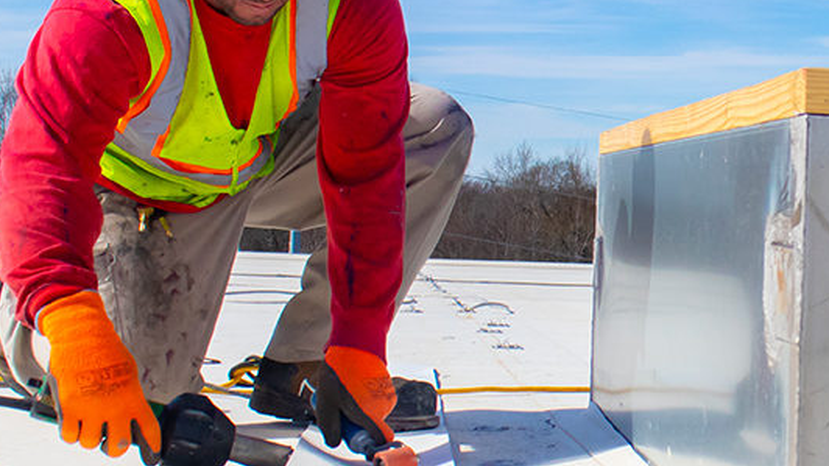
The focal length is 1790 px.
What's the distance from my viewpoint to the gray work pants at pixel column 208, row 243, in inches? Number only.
112.8

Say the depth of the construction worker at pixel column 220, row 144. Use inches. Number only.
102.9

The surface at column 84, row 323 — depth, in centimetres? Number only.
223.2

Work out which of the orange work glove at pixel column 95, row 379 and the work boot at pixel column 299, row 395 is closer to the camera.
orange work glove

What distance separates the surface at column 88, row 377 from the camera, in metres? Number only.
2.240

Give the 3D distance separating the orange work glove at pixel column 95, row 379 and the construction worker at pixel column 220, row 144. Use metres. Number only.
0.523

